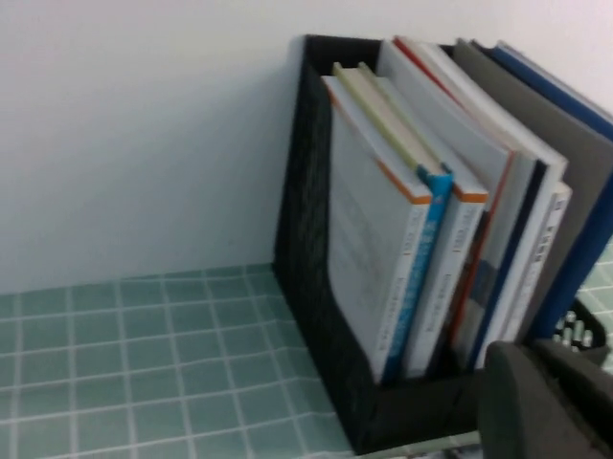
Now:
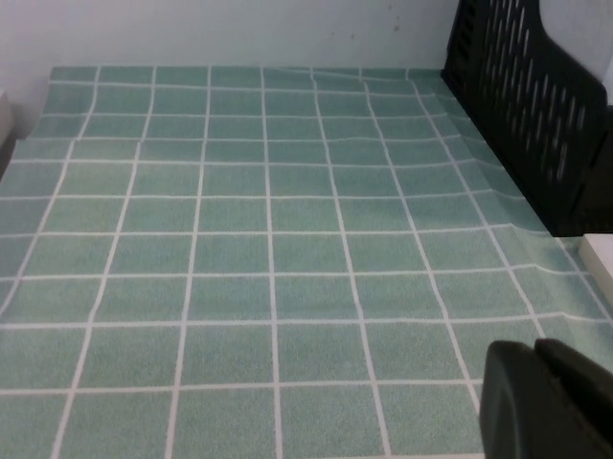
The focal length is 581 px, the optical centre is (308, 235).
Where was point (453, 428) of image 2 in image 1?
out of view
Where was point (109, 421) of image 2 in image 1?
out of view
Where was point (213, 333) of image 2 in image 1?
out of view
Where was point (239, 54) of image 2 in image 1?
[96, 277]
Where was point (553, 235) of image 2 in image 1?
[355, 454]
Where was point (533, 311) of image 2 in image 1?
out of view
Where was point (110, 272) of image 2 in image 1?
out of view
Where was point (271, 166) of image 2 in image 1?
[134, 407]
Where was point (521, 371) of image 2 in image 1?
on the gripper
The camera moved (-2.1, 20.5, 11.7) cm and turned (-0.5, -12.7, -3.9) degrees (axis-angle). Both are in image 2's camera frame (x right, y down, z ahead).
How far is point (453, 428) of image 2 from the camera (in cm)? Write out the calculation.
In image 1: out of view, so can't triangulate
Depth by eye: about 28.8 cm
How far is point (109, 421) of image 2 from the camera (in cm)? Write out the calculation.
In image 1: out of view, so can't triangulate
Depth by eye: about 27.9 cm
